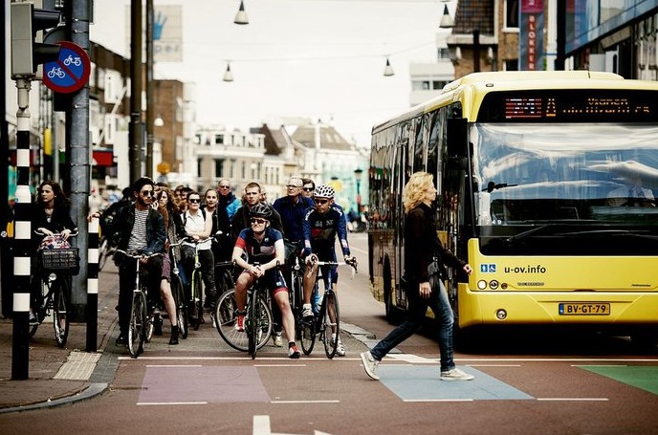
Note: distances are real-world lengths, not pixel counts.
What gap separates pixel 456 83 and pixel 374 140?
6.00 m

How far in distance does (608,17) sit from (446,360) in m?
27.1

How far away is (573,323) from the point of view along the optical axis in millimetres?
14856

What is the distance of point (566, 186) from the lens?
585 inches

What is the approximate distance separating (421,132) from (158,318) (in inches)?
157

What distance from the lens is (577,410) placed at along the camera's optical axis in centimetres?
1031

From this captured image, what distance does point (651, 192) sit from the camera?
14957 mm

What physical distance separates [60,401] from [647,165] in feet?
23.5

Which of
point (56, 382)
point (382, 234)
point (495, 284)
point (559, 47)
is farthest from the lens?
point (559, 47)

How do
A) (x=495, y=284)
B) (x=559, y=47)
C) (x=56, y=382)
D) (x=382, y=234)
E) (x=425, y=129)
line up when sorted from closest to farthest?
(x=56, y=382) < (x=495, y=284) < (x=425, y=129) < (x=382, y=234) < (x=559, y=47)

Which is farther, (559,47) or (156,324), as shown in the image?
(559,47)

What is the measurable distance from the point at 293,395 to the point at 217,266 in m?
8.26

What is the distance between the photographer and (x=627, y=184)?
14934 millimetres

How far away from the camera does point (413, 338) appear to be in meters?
18.0

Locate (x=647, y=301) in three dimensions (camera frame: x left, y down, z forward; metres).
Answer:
(-3.33, 0.88, 14.92)

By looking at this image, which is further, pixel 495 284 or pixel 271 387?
pixel 495 284

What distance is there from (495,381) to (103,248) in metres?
22.3

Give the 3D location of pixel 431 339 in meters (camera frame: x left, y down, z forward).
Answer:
(-1.29, 1.54, 17.93)

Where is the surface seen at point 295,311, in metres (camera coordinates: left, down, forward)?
(0.39, 1.08, 16.42)

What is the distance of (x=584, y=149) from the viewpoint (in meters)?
15.0

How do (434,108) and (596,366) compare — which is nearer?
(596,366)

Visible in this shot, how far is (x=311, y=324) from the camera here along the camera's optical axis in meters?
15.3

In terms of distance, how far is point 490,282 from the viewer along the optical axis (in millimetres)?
14837
